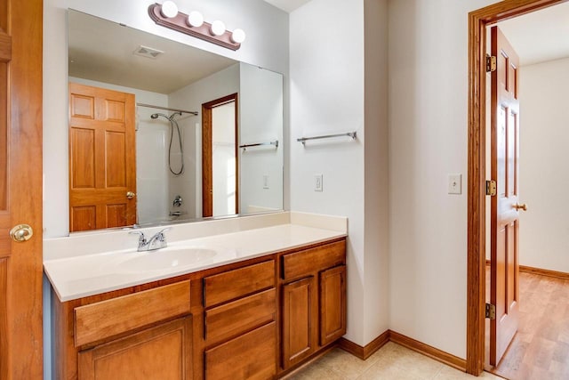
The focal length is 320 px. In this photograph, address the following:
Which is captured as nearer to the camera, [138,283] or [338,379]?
[138,283]

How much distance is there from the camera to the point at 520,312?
8.68 feet

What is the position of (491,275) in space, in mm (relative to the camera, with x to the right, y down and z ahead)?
(1260, 520, 1930)

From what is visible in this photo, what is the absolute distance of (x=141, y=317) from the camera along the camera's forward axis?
115 centimetres

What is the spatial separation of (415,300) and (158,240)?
1628 millimetres

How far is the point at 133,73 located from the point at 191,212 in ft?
2.73

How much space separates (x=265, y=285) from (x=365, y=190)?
0.87 metres

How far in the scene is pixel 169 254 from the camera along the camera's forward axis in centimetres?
164

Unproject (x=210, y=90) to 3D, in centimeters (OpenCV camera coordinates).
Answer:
(-47, -64, 202)

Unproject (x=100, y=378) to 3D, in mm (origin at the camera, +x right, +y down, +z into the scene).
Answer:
(-625, 642, 1078)

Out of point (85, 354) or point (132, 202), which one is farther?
point (132, 202)

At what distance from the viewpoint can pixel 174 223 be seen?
1.83 m

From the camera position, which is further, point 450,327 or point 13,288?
point 450,327

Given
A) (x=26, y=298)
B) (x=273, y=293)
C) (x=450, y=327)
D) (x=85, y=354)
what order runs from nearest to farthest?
(x=85, y=354), (x=26, y=298), (x=273, y=293), (x=450, y=327)

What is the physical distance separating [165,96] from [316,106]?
1007 mm

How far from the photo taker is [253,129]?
2.30 m

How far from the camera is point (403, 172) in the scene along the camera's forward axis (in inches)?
82.2

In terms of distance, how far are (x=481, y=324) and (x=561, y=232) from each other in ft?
8.17

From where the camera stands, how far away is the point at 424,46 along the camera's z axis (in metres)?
1.97

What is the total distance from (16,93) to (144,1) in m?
0.81

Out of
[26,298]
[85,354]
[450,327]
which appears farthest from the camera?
[450,327]

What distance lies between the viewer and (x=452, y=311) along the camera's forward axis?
6.22 feet

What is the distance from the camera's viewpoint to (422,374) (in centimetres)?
183
